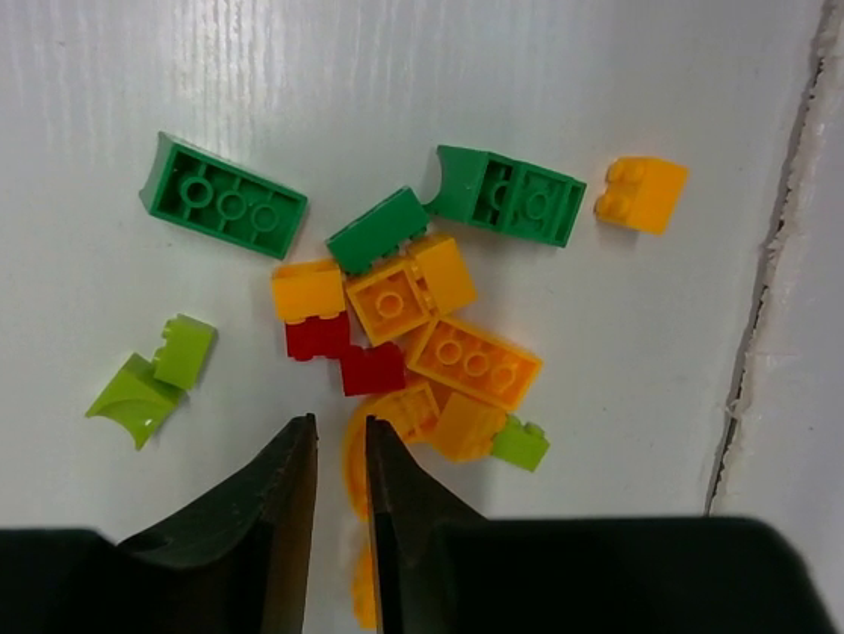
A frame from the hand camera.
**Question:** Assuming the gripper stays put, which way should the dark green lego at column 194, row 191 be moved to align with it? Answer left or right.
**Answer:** right

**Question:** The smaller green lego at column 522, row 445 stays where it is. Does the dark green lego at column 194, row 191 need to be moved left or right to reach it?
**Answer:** right

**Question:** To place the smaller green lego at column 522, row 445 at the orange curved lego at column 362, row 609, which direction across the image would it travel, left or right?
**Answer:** left

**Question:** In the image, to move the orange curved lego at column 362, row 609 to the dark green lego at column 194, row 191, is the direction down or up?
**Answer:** up

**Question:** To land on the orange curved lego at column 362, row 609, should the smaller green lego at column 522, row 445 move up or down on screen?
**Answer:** down

